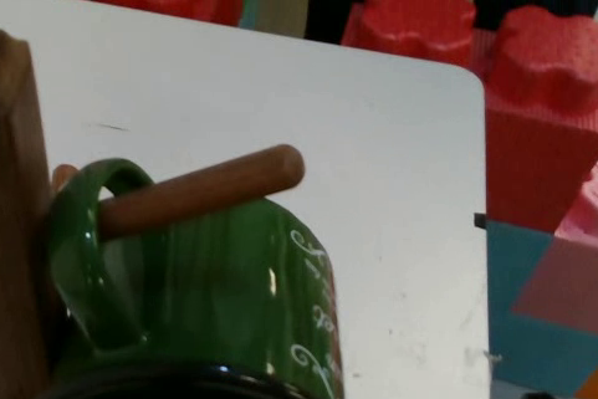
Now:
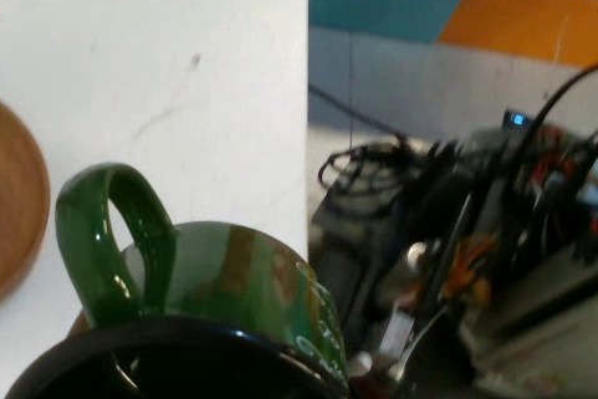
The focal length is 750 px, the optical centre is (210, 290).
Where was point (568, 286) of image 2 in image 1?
out of view
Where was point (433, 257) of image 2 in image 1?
out of view
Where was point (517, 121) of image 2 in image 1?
out of view
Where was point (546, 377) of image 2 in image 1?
out of view
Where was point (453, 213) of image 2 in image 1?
out of view
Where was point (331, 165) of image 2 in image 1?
out of view
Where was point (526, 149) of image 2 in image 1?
out of view
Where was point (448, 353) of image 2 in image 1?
out of view
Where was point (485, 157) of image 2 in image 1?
out of view
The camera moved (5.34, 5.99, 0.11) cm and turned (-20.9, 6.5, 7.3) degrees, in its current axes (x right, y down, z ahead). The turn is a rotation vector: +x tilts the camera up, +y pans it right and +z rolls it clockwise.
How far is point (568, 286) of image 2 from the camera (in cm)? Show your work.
In image 1: out of view, so can't triangulate
Depth ≈ 64.8 cm
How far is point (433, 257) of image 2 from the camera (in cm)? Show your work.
In image 1: out of view, so can't triangulate
Depth ≈ 76.5 cm
